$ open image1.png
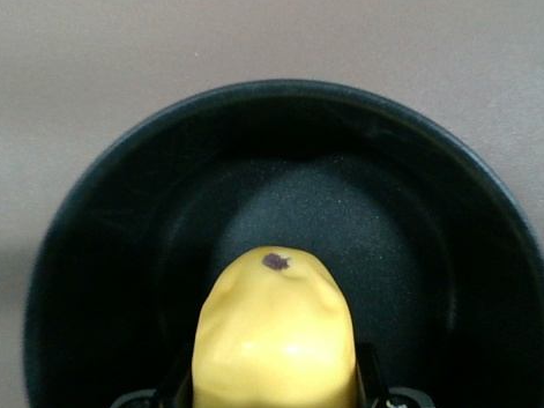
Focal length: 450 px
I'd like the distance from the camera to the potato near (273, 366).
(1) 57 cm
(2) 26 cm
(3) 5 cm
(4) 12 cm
4

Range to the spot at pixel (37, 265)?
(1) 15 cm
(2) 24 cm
1

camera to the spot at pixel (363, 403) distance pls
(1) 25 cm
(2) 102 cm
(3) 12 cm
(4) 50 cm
3

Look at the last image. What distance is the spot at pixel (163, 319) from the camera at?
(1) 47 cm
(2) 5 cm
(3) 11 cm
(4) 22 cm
4

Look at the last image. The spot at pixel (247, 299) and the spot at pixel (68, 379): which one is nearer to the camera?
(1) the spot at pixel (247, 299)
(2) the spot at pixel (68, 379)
1

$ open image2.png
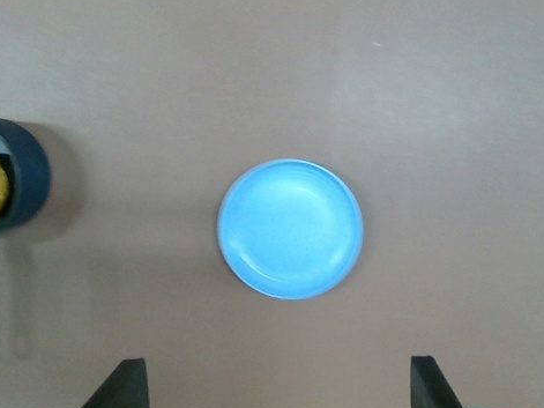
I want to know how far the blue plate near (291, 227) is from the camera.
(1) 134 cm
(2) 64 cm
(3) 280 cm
2

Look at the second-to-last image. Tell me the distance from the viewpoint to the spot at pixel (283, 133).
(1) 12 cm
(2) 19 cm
2

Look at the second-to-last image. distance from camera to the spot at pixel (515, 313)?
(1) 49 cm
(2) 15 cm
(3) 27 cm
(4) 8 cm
2

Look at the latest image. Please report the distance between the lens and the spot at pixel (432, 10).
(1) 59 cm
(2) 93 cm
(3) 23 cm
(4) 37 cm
1

